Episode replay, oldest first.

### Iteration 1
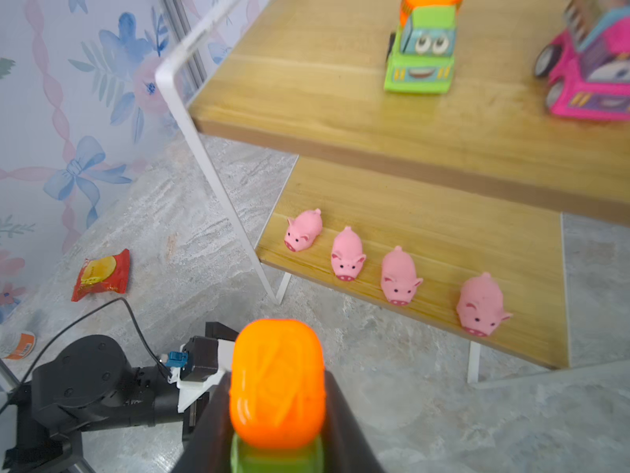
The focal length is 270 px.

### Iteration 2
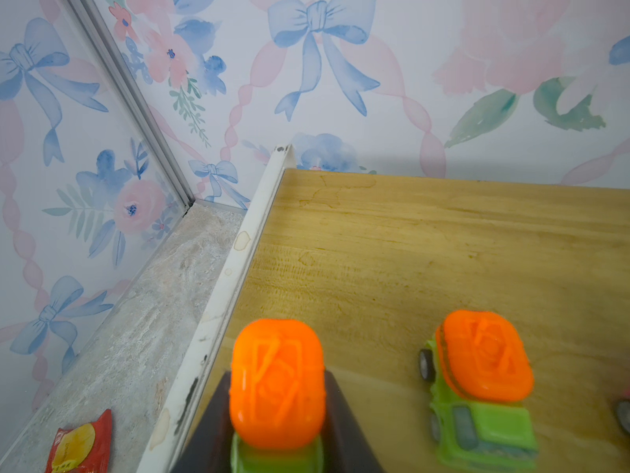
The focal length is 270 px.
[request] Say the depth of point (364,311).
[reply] 15.1 cm
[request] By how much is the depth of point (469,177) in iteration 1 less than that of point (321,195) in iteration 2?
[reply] 8.1 cm
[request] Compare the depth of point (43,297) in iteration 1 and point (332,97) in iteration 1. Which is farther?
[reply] point (43,297) in iteration 1
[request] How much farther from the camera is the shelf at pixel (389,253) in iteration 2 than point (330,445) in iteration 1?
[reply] 10.4 cm
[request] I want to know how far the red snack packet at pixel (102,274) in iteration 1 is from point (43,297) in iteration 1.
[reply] 14.3 cm
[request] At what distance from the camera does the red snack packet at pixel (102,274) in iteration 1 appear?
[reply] 42.5 cm
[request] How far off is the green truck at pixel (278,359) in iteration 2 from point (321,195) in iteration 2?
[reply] 14.7 cm
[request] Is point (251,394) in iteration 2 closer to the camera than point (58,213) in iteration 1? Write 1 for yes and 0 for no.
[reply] 1
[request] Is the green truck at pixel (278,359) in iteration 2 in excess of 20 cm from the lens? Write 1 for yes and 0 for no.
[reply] 0
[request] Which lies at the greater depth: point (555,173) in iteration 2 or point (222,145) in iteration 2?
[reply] point (222,145) in iteration 2
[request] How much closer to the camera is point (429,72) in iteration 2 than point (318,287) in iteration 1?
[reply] 8.3 cm
